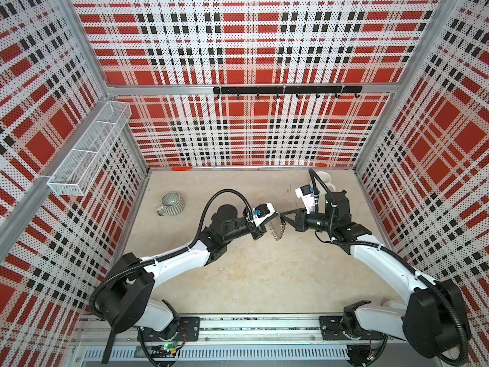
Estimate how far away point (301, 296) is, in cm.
83.0
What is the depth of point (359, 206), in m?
1.080
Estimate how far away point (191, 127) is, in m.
1.100
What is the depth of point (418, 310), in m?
0.413
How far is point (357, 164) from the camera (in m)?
1.237
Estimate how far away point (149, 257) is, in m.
0.481
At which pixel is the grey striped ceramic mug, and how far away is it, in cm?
(172, 202), 109.0 cm
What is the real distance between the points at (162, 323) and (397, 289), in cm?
58.7
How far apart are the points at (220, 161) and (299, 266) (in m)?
0.706
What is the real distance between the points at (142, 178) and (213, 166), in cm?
40.8
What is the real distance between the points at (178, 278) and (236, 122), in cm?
73.4
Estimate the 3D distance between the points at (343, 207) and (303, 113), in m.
0.581
